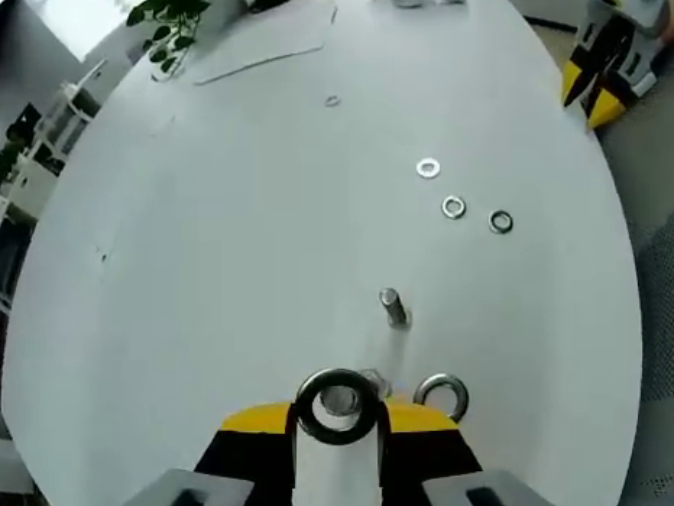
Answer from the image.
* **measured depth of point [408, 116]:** 27.9cm
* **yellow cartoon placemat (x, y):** no yellow cartoon placemat in view
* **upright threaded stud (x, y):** [392, 307]
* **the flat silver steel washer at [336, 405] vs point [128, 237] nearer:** the flat silver steel washer at [336, 405]
